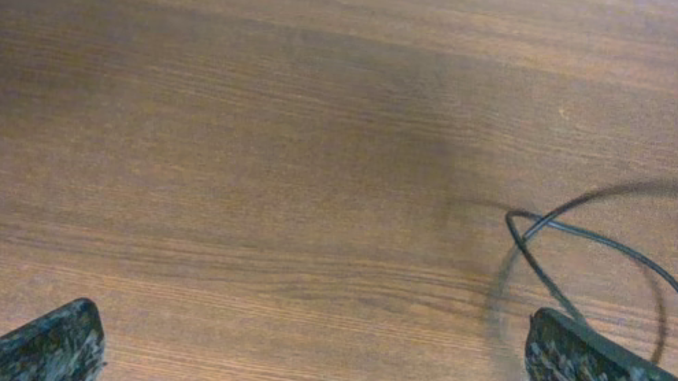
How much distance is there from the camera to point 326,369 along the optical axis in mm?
364

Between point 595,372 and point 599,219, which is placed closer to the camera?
point 595,372

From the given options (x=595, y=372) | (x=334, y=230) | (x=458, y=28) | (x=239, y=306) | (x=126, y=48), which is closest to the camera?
(x=595, y=372)

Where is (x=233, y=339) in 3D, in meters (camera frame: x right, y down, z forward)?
(-0.086, 0.120, 0.362)

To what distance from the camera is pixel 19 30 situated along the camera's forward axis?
429mm

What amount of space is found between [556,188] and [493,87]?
12.3 centimetres

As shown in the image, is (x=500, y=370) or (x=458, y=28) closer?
(x=500, y=370)

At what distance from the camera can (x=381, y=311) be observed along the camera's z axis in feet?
1.261

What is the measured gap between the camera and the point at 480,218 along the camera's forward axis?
42.3 cm

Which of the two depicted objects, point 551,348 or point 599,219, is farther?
point 599,219

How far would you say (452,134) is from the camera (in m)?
0.449

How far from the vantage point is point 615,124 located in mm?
477

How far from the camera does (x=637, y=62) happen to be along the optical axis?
50.9 centimetres

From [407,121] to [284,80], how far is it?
131mm

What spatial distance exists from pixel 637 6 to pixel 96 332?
0.658 metres

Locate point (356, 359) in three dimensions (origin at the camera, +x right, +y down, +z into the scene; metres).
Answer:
(0.014, 0.138, 0.369)

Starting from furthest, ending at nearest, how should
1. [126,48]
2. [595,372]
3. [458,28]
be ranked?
[458,28], [126,48], [595,372]

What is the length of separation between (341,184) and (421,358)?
16.4 cm

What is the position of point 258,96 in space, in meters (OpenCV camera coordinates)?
(-0.081, -0.093, 0.436)

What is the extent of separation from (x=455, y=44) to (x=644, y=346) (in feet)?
1.113

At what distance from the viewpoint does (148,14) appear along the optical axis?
1.482 ft

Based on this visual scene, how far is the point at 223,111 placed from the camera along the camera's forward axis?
427 millimetres

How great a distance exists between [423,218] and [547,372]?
325 millimetres
